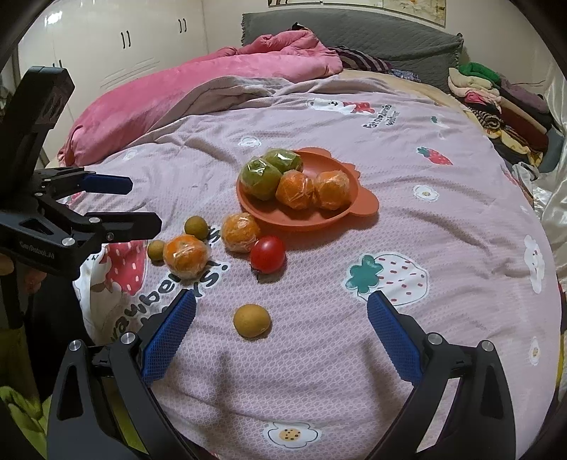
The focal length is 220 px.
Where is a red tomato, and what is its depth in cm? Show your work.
Pixel: (268, 251)
Edge pixels: (268, 236), (268, 273)
Size in the image = 273 - 236 = 37 px
Real size ≈ 3.2 cm
Distance = focal length · real size / size in the image = 220 · 3.2 / 37 = 19.0 cm
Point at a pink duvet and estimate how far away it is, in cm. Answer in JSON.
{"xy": [123, 114], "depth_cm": 34.2}
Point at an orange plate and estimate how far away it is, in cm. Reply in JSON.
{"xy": [318, 160], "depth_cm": 27.5}
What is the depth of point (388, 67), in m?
1.14
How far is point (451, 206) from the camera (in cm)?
20.6
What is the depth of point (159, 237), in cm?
21.7
